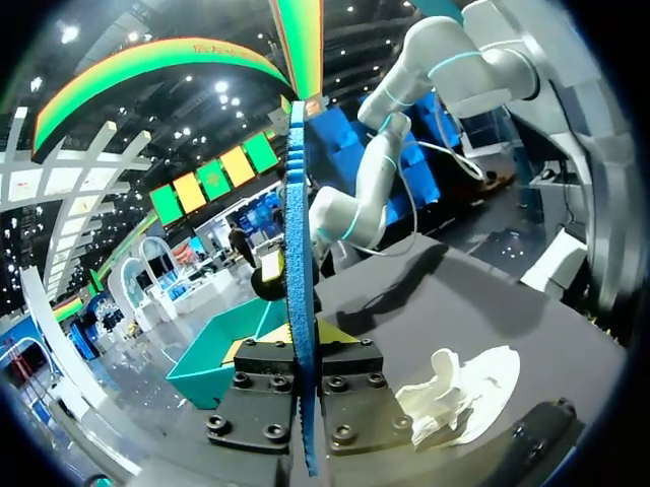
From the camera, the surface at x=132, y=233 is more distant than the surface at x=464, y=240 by 12 ft.
